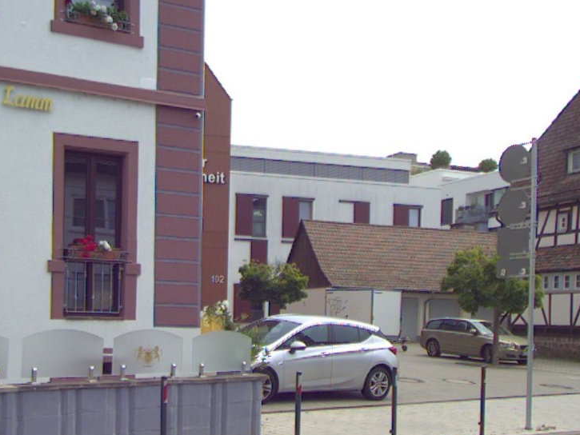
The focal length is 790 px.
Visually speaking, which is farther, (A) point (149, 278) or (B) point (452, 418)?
(B) point (452, 418)

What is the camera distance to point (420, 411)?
12772 millimetres

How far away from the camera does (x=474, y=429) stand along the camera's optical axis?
11335mm

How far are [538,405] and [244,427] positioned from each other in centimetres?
668

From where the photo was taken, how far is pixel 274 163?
2261 inches

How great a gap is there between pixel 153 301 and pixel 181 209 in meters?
1.41

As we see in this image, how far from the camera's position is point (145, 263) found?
1133cm

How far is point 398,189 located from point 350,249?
16.8 meters

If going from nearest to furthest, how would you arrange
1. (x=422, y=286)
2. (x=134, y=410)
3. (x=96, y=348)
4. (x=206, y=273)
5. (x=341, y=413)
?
(x=134, y=410) < (x=96, y=348) < (x=341, y=413) < (x=206, y=273) < (x=422, y=286)

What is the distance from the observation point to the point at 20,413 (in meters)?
7.62

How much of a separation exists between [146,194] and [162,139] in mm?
833

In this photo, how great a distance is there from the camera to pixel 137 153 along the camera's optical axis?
11.5 m

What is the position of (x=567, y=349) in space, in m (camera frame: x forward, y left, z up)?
(31.74, -10.57, -4.95)

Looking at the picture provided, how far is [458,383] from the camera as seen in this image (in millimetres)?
16985

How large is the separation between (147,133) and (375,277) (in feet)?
99.6

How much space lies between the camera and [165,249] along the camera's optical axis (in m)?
11.5

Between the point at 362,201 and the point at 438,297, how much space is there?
14.5m

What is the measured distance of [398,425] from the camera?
1096cm

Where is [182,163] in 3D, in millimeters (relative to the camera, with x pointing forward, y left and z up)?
(11835, 1619, 774)

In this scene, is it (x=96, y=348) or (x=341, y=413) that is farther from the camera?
(x=341, y=413)

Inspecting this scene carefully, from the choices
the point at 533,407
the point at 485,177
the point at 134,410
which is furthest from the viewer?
the point at 485,177

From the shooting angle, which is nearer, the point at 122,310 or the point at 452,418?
the point at 122,310

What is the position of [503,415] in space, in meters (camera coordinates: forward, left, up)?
(12.91, -3.38, -3.06)
